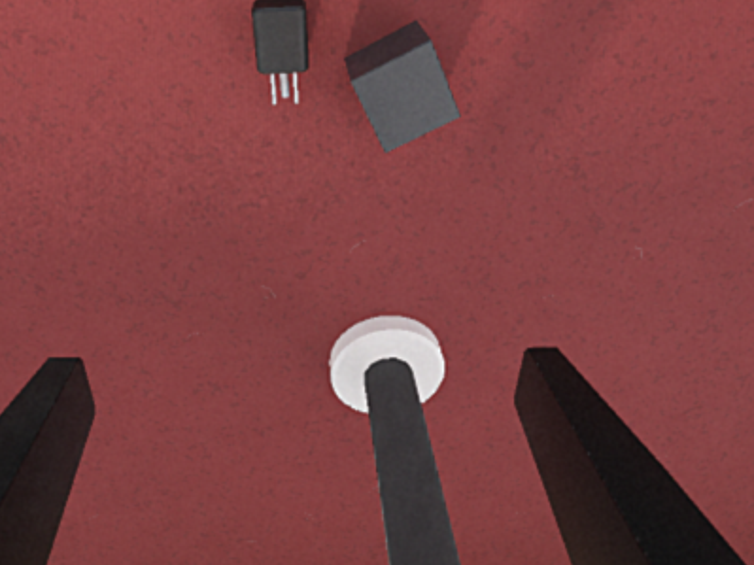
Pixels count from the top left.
> Relative to where the hand is now, is the plug left or right?
Left.
> What is the current distance between the fingertips and the cube?
24.6 cm.
> How much further along its pointing direction must the tool tip go to reach the level of the plug?
25.4 cm.
